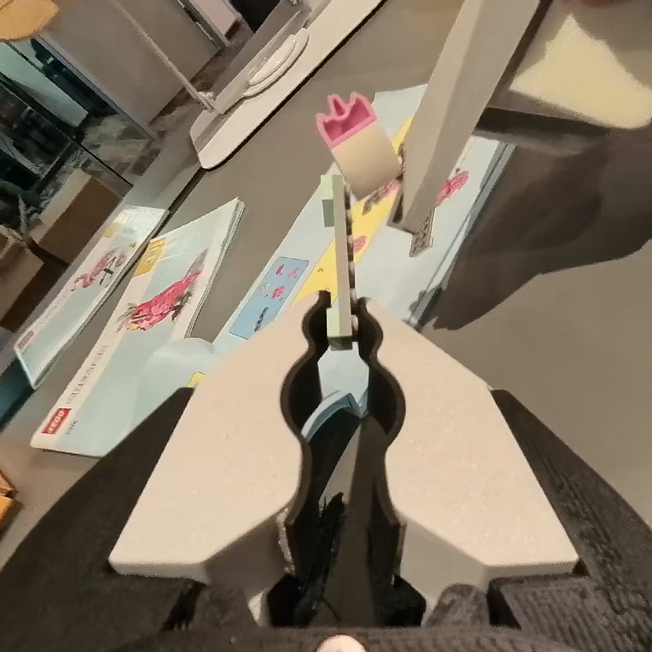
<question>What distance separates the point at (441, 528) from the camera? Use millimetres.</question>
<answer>67 mm</answer>
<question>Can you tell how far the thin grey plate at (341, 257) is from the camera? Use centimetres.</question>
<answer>12.9 cm</answer>
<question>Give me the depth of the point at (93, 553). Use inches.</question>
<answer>2.6 in</answer>
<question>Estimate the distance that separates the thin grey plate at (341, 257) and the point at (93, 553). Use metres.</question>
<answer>0.089 m</answer>
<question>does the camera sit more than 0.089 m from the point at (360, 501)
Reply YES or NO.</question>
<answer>YES</answer>
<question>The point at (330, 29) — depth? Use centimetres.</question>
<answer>43.0 cm</answer>
